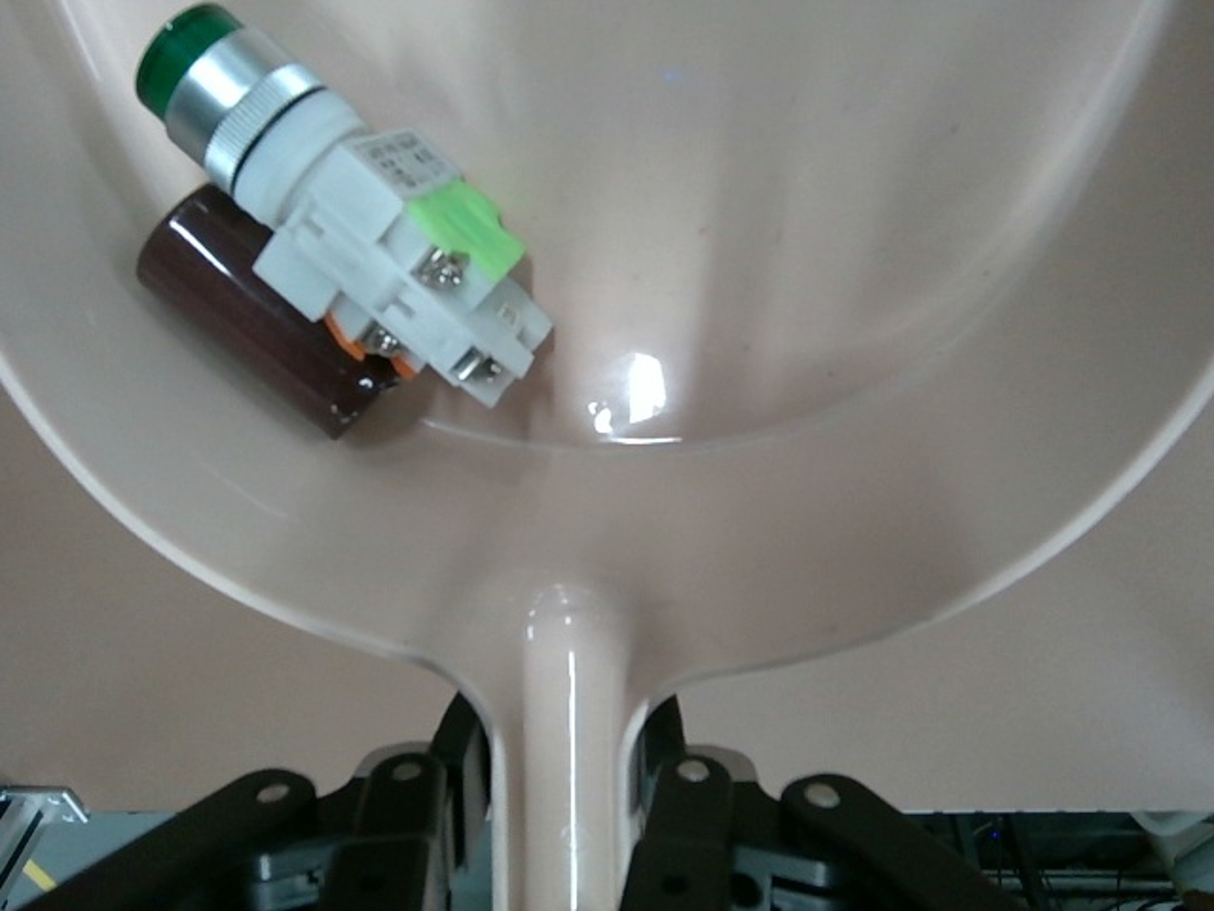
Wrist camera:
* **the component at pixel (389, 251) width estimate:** 4.2 cm
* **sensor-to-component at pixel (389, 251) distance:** 14.5 cm
